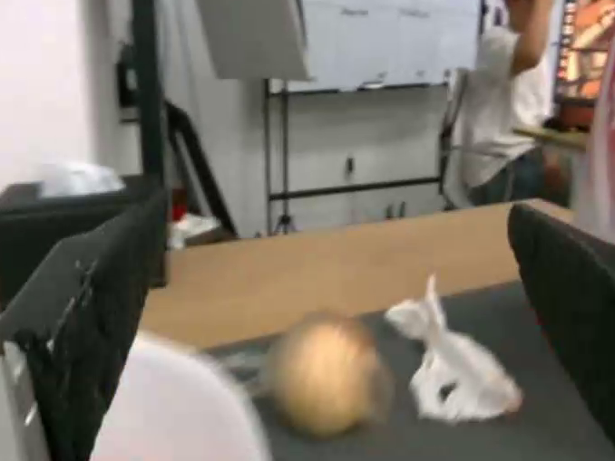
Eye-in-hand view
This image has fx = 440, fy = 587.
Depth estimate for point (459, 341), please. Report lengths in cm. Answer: 42
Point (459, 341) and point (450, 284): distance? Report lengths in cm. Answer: 16
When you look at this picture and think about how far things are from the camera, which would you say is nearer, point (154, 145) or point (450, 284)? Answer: point (450, 284)
